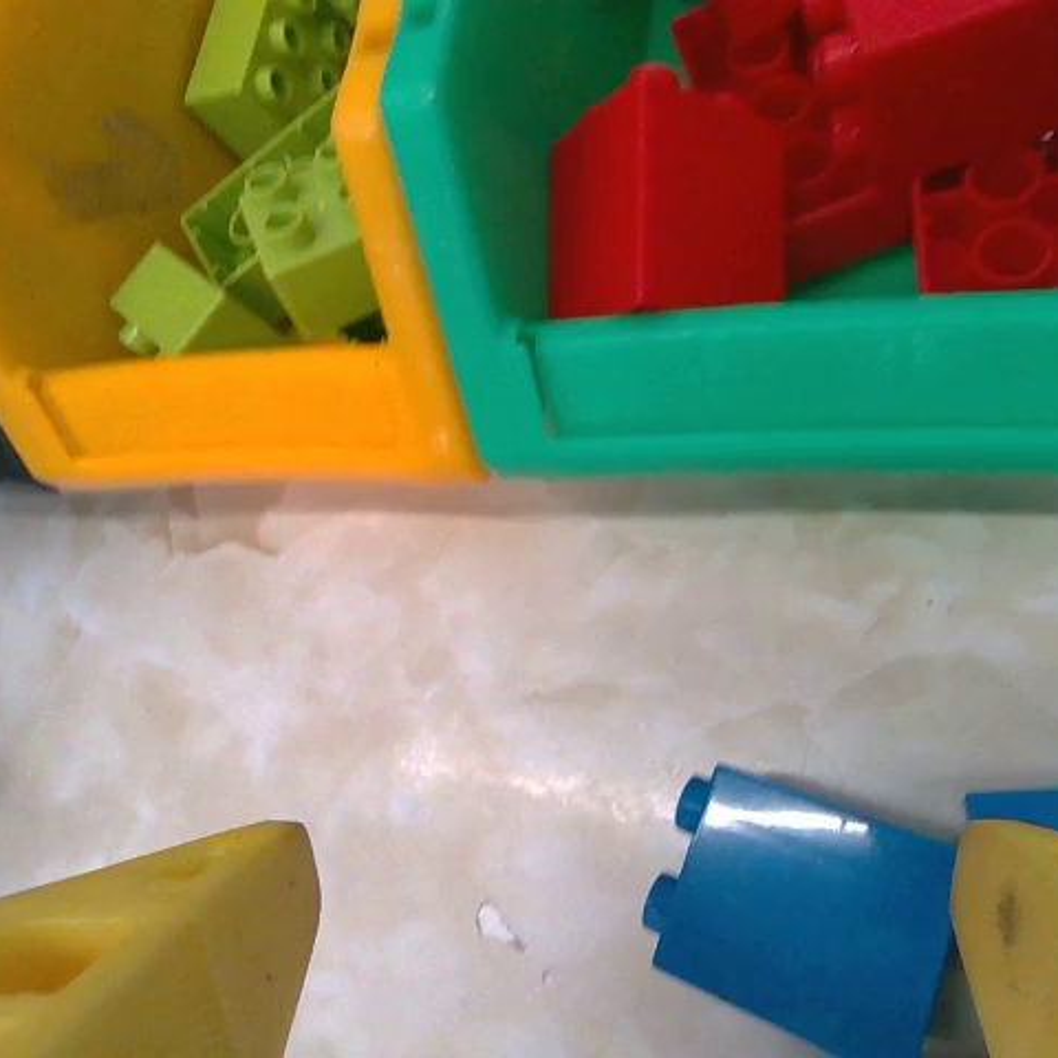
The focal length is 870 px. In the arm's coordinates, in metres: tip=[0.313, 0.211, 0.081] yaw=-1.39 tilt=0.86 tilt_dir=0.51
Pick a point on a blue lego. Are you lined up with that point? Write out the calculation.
Blue lego: at (803, 913)
Where the gripper would land if it went straight down: (728, 861)
Gap right in the image ≈ 0.010 m
Gap up in the image ≈ -0.007 m
Image right, in the arm's axes = (cos(yaw), sin(yaw)) = (cos(-1.39), sin(-1.39)) = (0.180, -0.984)
Image up, in the arm's axes = (-sin(yaw), cos(yaw)) = (0.984, 0.180)
Move = gap right × image right + gap up × image up = 0.010 × (0.180, -0.984) + (-0.007) × (0.984, 0.180) = (-0.005, -0.011) m
Goal = tip + move = (0.313, 0.211) + (-0.005, -0.011) = (0.308, 0.200) m
Distance to move = √((-0.005)² + (-0.011)²) = 0.012 m
Lined up (within 0.02 m)? 0.012 < 0.02, so yes
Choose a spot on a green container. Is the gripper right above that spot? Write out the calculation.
Green container: at (862, 373)
Where the gripper would land if it went straight down: (728, 861)
Gap right in the image ≈ 0.026 m
Gap up in the image ≈ 0.072 m
Image right, in the arm's axes = (cos(yaw), sin(yaw)) = (cos(-1.39), sin(-1.39)) = (0.180, -0.984)
Image up, in the arm's axes = (-sin(yaw), cos(yaw)) = (0.984, 0.180)
Move = gap right × image right + gap up × image up = 0.026 × (0.180, -0.984) + 0.072 × (0.984, 0.180) = (0.076, -0.013) m
Goal = tip + move = (0.313, 0.211) + (0.076, -0.013) = (0.389, 0.198) m
Distance to move = √(0.076² + (-0.013)²) = 0.077 m
Lined up (within 0.02 m)? 0.077 ≥ 0.02, so no
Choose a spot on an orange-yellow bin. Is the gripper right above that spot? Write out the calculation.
Orange-yellow bin: at (69, 155)
Where the gripper would land if it went straight down: (728, 861)
Gap right in the image ≈ -0.145 m
Gap up in the image ≈ 0.156 m
Image right, in the arm's axes = (cos(yaw), sin(yaw)) = (cos(-1.39), sin(-1.39)) = (0.180, -0.984)
Image up, in the arm's axes = (-sin(yaw), cos(yaw)) = (0.984, 0.180)
Move = gap right × image right + gap up × image up = -0.145 × (0.180, -0.984) + 0.156 × (0.984, 0.180) = (0.127, 0.171) m
Goal = tip + move = (0.313, 0.211) + (0.127, 0.171) = (0.440, 0.382) m
Distance to move = √(0.127² + 0.171²) = 0.213 m
Lined up (within 0.02 m)? 0.213 ≥ 0.02, so no
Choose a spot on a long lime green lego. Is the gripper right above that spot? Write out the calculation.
Long lime green lego: at (270, 60)
Where the gripper would land if it went straight down: (728, 861)
Gap right in the image ≈ -0.115 m
Gap up in the image ≈ 0.199 m
Image right, in the arm's axes = (cos(yaw), sin(yaw)) = (cos(-1.39), sin(-1.39)) = (0.180, -0.984)
Image up, in the arm's axes = (-sin(yaw), cos(yaw)) = (0.984, 0.180)
Move = gap right × image right + gap up × image up = -0.115 × (0.180, -0.984) + 0.199 × (0.984, 0.180) = (0.175, 0.149) m
Goal = tip + move = (0.313, 0.211) + (0.175, 0.149) = (0.488, 0.360) m
Distance to move = √(0.175² + 0.149²) = 0.230 m
Lined up (within 0.02 m)? 0.230 ≥ 0.02, so no
